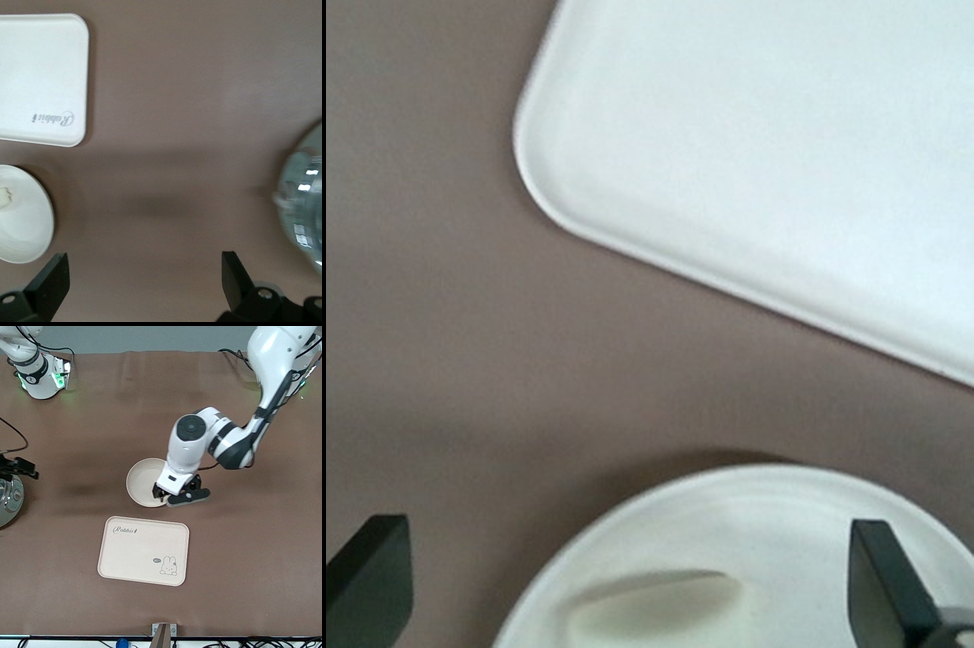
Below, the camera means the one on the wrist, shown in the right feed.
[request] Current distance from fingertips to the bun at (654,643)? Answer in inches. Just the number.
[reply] 3.7
